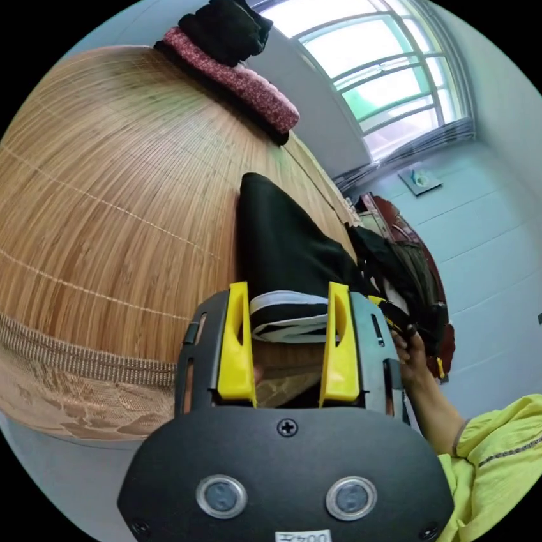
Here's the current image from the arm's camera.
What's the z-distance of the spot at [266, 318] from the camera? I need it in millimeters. 168 millimeters
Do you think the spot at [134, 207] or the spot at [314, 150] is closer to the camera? the spot at [134, 207]
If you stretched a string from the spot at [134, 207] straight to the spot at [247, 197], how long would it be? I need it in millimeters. 167 millimeters
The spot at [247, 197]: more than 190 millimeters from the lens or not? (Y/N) Y
